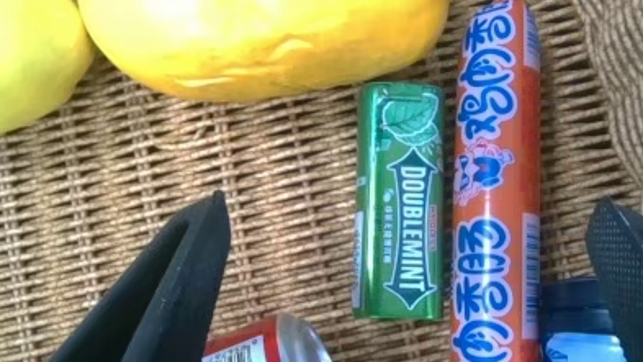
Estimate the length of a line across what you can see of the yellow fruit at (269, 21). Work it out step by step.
True span ≈ 11.7 cm
Edge pixels: (85, 21), (444, 21)
Span in the image = 444 - 85 = 359 px
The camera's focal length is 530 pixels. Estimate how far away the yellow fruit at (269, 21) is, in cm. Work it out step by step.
Distance = focal length · true span / span in the image = 530 · 11.7 / 359 = 17.3 cm
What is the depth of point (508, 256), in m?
0.171
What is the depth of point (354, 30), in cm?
16.4
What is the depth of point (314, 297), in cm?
20.3
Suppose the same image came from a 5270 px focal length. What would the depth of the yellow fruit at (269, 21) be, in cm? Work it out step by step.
Distance = focal length · true span / span in the image = 5270 · 11.7 / 359 = 171.8 cm
